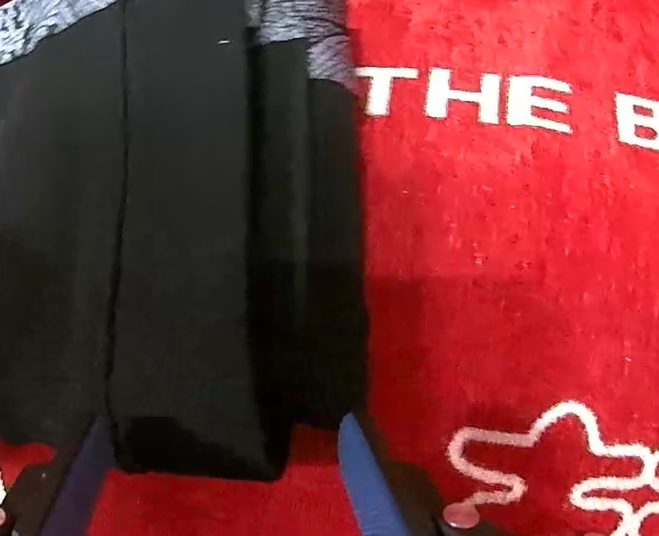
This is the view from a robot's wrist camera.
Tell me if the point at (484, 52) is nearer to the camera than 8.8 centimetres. No.
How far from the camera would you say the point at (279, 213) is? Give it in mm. 140 millimetres.
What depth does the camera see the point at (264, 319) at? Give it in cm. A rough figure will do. 13 centimetres.
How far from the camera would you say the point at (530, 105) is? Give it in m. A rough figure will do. 0.19 metres.
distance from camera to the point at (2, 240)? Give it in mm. 145 millimetres.
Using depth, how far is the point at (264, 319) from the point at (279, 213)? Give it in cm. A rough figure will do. 3 centimetres.
